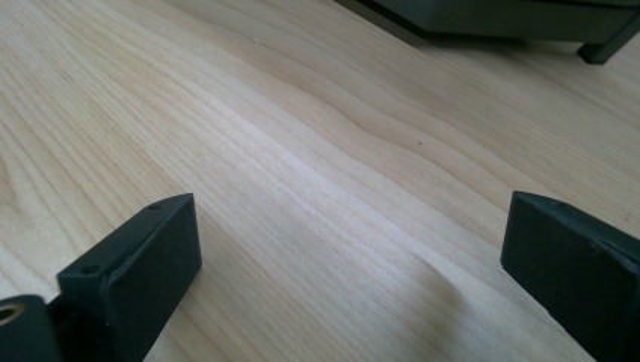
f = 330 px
The real-world distance between the surface at column 275, row 202 and the surface at column 216, row 131 is approximately 41 millimeters.
The surface at column 328, row 279 lies at roughly 108 millimeters from the camera.
Between the surface at column 335, row 329 and the surface at column 216, row 131, the greater distance from the camera belongs to the surface at column 216, row 131.
Along the camera's viewing axis, the surface at column 198, row 312 is 96 millimeters out.
The surface at column 335, row 329 lies at a distance from the surface at column 503, row 198 of about 97 millimeters.
